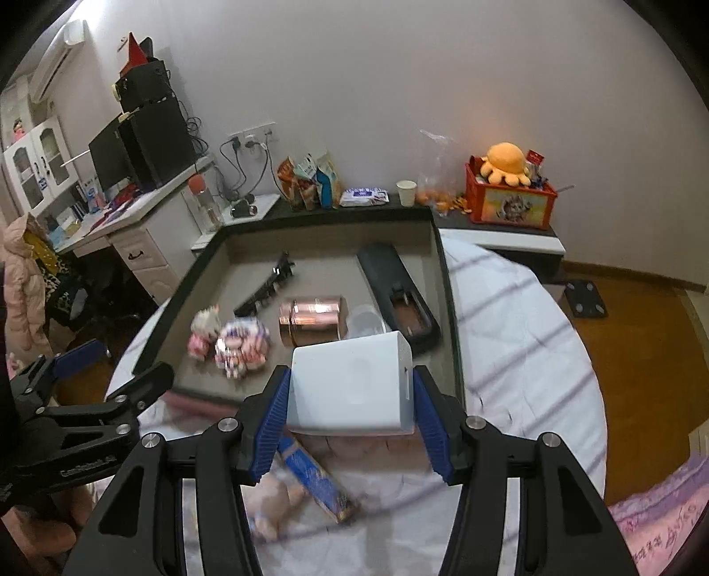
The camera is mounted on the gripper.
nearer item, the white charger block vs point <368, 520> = the white charger block
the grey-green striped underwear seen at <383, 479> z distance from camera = not found
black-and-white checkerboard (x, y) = not found
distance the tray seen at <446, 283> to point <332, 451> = 16.3 cm
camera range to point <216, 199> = 113.5 cm
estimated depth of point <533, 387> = 18.5 cm
